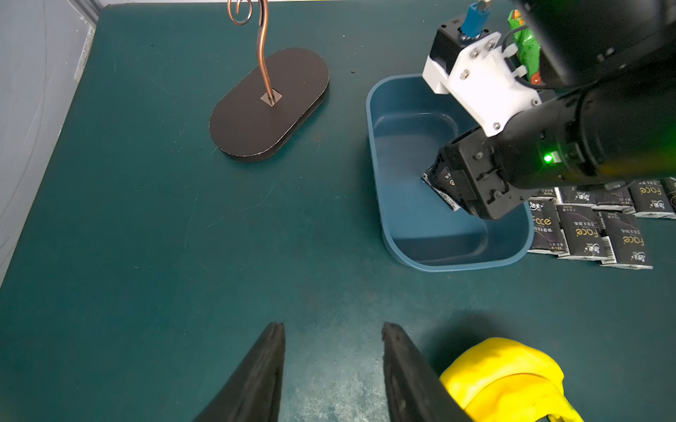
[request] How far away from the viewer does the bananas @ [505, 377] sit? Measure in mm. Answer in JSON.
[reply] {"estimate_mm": 217}
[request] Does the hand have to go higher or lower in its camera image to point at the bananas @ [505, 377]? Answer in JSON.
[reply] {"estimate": "down"}
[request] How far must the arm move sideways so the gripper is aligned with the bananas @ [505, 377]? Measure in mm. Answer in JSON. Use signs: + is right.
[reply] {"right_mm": 156}
